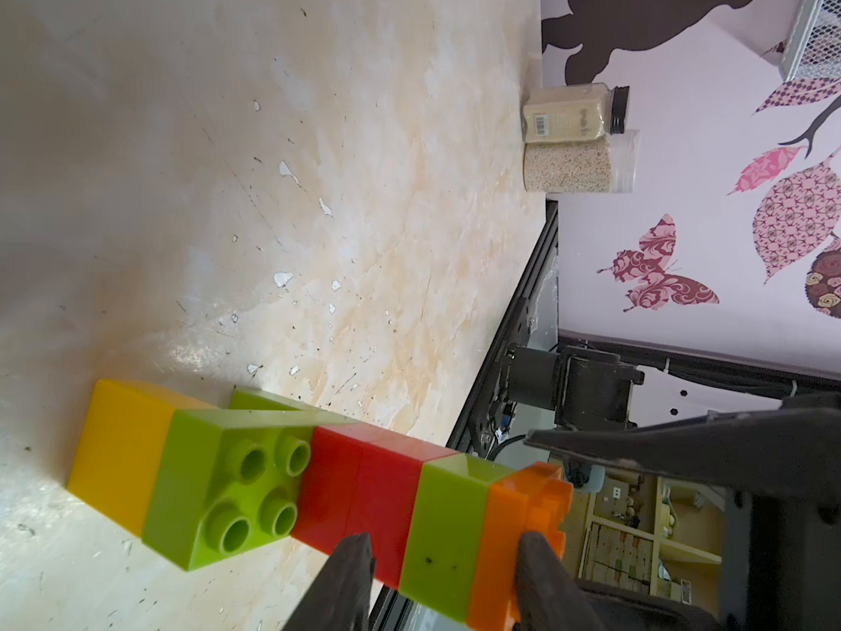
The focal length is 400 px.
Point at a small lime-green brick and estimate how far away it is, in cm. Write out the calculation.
Pixel: (444, 536)
Endpoints: (411, 522), (479, 543)
Apparent size = √((479 - 411)² + (543 - 522)²) = 71 px
True size ≈ 1.8 cm
Depth = focal length × true size / apparent size = 400 × 1.8 / 71 = 10.1 cm
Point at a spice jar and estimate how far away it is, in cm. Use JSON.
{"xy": [569, 112], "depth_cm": 42.9}
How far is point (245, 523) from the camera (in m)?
0.104
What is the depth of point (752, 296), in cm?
64.0
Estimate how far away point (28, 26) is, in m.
0.097
